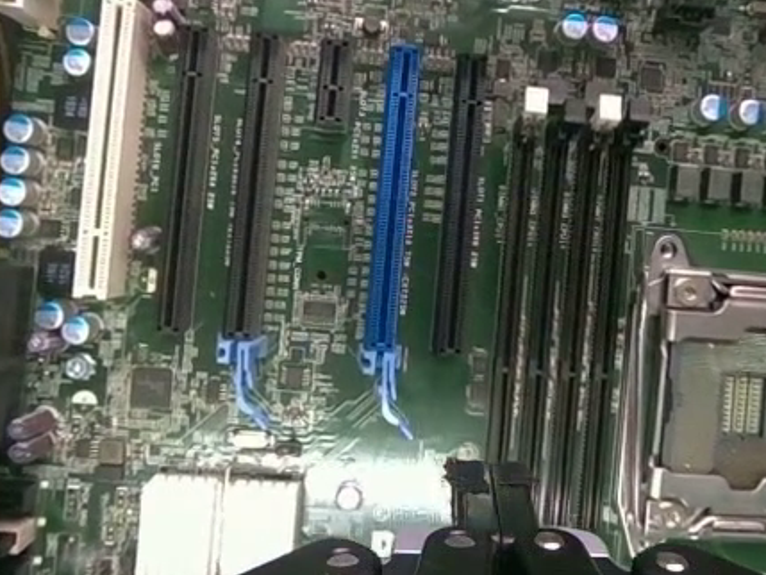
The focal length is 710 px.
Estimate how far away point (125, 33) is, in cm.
19.6
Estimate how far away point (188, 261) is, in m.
0.209
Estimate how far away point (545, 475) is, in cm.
21.6
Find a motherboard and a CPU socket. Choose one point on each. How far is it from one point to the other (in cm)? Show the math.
Motherboard: pixel (397, 197), depth ~ 21.3 cm
CPU socket: pixel (743, 445), depth ~ 22.0 cm
Difference in the image plane ~ 13.3 cm
Depth difference = 22.0 - 21.3 = 0.7 cm
Distance = sqrt(difference in the image plane**2 + depth difference**2) = sqrt(13.3**2 + 0.7**2) = 13.3 cm
